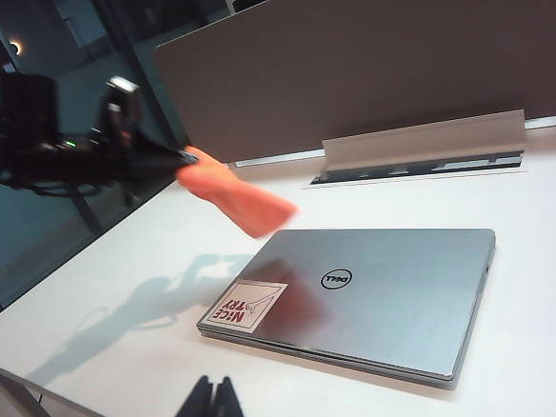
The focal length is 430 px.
(1) Estimate the left/right move needed to align the gripper with the silver-grey laptop seen at 383,302. Report lengths in millimeters. Number only. Count right as positive.
Solution: 143
(2) What distance along the pointing axis separates the jaws from the silver-grey laptop seen at 383,302, in millimeters? Number only.
Solution: 308
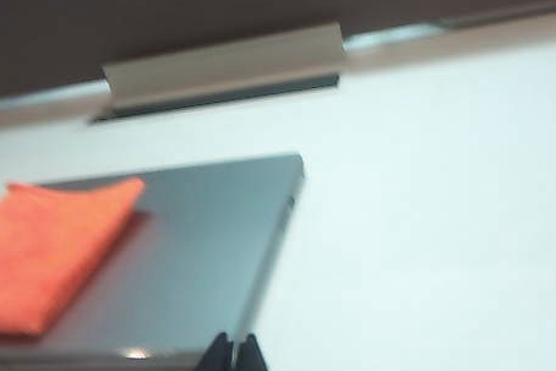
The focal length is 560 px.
(3) Estimate the left/right move needed to align the gripper with the silver-grey laptop seen at 180,278. Report lengths in millimeters. Number only. Positive means right.
Solution: -71
(4) What distance along the pointing axis separates the jaws from the silver-grey laptop seen at 180,278, in millimeters? Number only.
Solution: 215
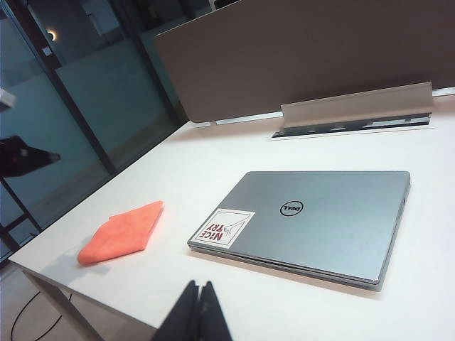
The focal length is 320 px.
(5) Estimate the left/right move needed to align the gripper with the silver-grey laptop seen at 325,225. Report lengths in millimeters. Number only. Positive means right.
Solution: 143
(6) What distance along the pointing axis separates the jaws from the silver-grey laptop seen at 325,225, in millimeters? Number only.
Solution: 308
